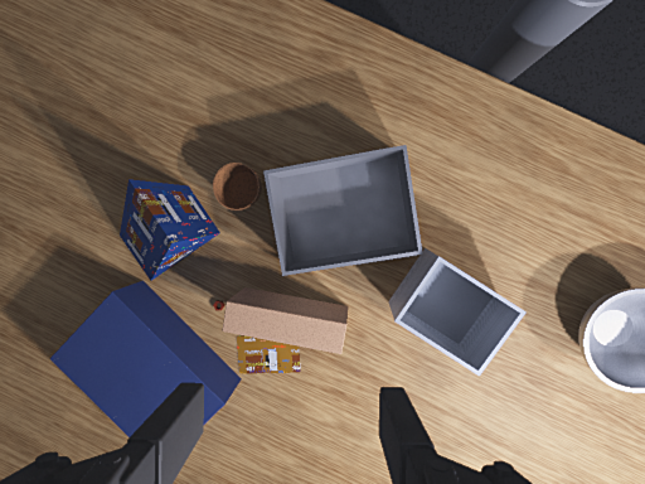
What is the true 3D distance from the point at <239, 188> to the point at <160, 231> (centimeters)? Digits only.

15

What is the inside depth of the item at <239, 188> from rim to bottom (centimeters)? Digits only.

4

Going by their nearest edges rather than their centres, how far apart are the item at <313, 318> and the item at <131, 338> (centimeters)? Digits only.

7

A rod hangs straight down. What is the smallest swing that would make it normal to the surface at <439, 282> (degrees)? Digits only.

0

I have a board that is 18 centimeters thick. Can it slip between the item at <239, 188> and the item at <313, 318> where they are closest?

No

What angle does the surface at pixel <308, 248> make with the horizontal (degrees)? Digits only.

0

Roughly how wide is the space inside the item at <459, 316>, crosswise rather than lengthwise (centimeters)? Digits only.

8

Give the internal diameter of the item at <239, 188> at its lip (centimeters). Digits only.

5

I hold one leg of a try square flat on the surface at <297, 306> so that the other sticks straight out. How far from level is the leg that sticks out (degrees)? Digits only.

0

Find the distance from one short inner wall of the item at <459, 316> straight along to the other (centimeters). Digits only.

10

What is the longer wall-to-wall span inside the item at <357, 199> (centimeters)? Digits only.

15

